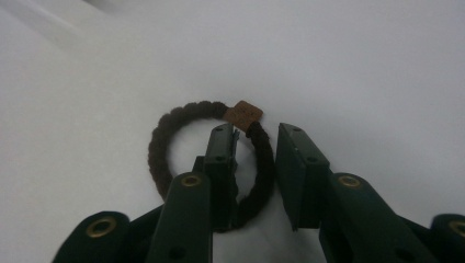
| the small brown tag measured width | 13 mm |
